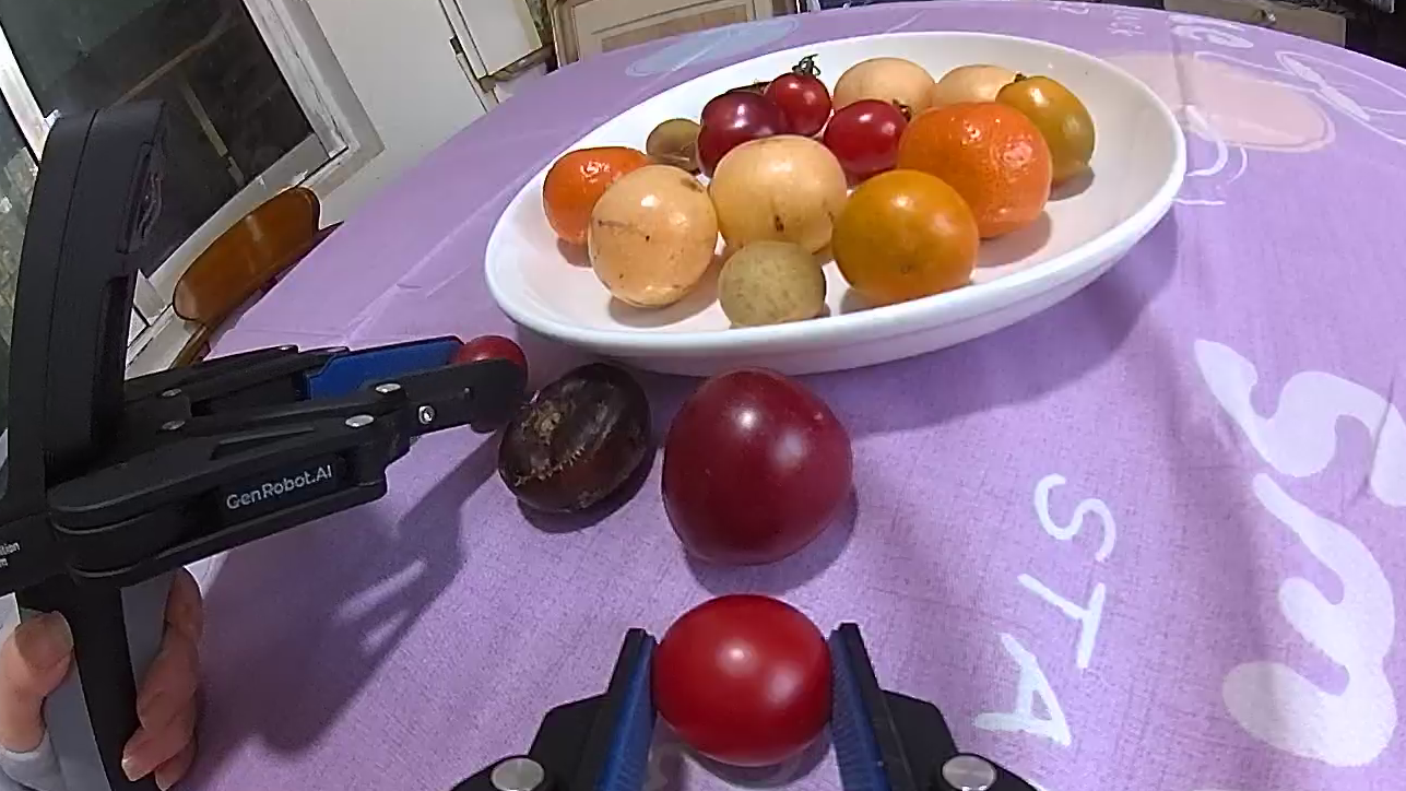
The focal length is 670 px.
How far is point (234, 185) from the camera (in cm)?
119.8
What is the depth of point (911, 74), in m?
0.231
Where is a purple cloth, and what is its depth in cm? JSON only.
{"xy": [1256, 531], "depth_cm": 11.4}
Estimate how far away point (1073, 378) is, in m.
0.157
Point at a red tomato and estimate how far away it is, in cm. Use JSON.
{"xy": [741, 670], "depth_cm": 10.5}
